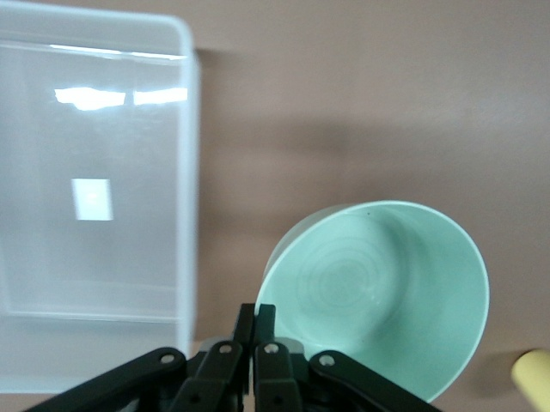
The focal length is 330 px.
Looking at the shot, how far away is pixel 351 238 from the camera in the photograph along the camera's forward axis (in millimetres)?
212

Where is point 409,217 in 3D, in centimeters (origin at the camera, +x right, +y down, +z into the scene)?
(7.4, 0.4, 18.6)

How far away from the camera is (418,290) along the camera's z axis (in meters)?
0.207

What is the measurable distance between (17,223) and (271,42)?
1.084ft

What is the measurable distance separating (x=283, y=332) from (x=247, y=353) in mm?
83

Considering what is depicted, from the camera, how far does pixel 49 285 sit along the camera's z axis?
37.8 cm

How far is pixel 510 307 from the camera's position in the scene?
1.396ft

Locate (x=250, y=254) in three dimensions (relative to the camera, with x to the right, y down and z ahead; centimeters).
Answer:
(-3.1, 5.2, 38.4)

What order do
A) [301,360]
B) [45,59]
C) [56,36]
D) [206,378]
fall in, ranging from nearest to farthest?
[206,378]
[301,360]
[56,36]
[45,59]

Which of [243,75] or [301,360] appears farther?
[243,75]

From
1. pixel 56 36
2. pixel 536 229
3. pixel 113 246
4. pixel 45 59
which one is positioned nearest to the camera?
pixel 56 36

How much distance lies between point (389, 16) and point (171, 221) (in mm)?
309

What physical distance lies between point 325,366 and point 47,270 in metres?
0.384

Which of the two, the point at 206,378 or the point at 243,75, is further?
the point at 243,75

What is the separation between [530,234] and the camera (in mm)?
399

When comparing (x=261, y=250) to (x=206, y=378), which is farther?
(x=261, y=250)

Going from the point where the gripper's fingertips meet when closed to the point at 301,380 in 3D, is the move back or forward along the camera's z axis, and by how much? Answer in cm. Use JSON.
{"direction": "back", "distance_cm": 5.6}

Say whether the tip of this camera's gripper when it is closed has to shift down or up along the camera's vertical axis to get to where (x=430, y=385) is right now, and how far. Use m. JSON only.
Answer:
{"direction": "down", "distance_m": 0.030}

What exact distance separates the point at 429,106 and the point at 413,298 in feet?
0.757

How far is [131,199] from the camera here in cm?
35.8

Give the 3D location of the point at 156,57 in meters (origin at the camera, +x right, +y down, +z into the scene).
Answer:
(-0.118, -0.149, 0.322)

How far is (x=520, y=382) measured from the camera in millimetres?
438

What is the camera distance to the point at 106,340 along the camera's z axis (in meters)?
0.364

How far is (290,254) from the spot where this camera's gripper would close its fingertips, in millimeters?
57

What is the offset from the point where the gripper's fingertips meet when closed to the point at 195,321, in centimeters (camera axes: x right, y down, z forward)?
(-8.9, 7.3, 23.8)

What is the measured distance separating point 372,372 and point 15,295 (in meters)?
0.433

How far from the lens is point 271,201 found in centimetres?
36.9
